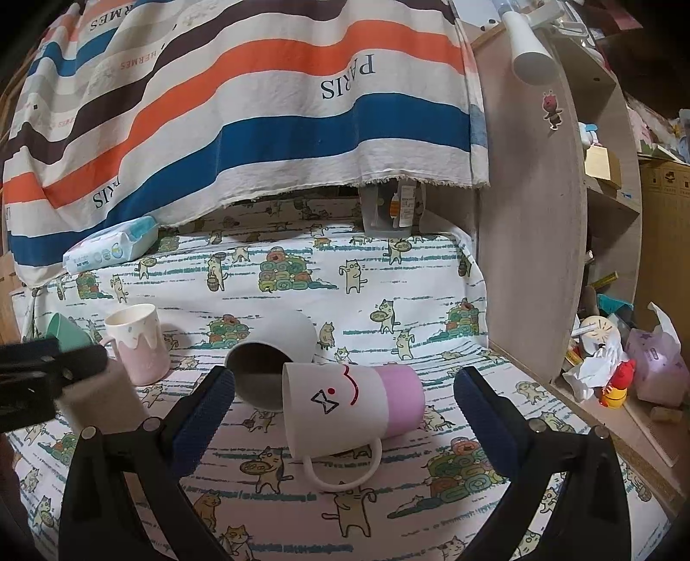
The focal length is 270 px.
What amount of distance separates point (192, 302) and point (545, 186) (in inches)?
19.56

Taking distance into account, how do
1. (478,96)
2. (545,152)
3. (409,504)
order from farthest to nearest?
(478,96)
(545,152)
(409,504)

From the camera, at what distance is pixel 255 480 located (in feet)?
0.52

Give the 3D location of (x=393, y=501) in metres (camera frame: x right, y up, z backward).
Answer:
(0.034, -0.150, -0.143)

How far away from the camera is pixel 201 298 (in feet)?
1.14

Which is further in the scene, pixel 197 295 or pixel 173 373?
pixel 197 295

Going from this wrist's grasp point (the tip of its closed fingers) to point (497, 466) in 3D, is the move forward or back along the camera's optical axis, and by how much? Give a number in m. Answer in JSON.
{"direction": "back", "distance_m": 0.070}

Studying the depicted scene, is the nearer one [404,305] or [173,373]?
[173,373]

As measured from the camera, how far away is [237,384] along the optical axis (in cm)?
24.3

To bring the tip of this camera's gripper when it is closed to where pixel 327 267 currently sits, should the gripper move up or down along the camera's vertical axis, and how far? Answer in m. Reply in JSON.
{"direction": "up", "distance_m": 0.070}

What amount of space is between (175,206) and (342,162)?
0.28m

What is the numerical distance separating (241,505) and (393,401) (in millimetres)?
140

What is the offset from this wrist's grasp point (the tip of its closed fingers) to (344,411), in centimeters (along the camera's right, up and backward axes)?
(-0.1, -4.3, -3.5)

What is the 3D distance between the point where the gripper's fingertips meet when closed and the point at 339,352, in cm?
26.5

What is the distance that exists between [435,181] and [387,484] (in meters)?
0.32

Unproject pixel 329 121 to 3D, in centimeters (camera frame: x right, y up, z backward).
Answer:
(-2.3, 24.7, -33.1)

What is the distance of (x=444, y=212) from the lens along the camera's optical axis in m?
0.45

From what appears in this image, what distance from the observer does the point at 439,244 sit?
0.39 metres

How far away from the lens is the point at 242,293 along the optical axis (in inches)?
13.94

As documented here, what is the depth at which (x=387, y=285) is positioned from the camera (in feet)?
1.27

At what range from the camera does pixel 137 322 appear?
0.24 meters

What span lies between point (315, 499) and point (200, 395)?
0.424 feet

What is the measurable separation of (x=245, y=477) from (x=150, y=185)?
45.8 cm

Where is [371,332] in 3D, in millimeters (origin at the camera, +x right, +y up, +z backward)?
(39, -61, -392)

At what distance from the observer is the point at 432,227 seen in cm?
41.0

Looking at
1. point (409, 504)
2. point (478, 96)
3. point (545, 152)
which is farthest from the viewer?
point (478, 96)
